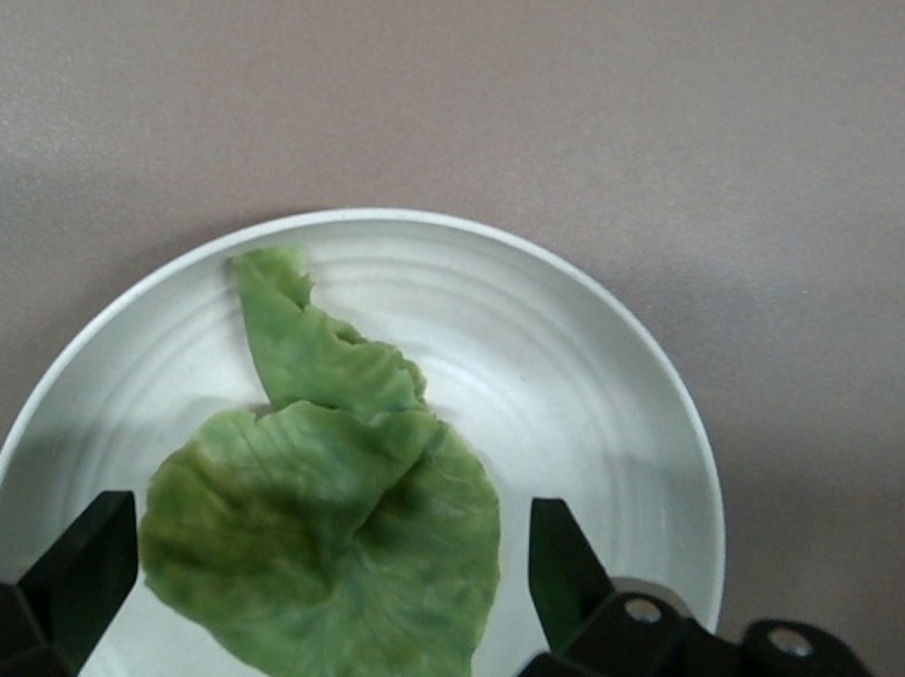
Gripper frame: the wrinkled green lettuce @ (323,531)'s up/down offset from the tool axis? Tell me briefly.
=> 0.3 centimetres down.
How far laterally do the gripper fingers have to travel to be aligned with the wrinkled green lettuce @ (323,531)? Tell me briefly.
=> 0.3 centimetres left, roughly.
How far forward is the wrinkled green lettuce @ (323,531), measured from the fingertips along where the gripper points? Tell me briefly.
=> Estimated 0.6 centimetres.
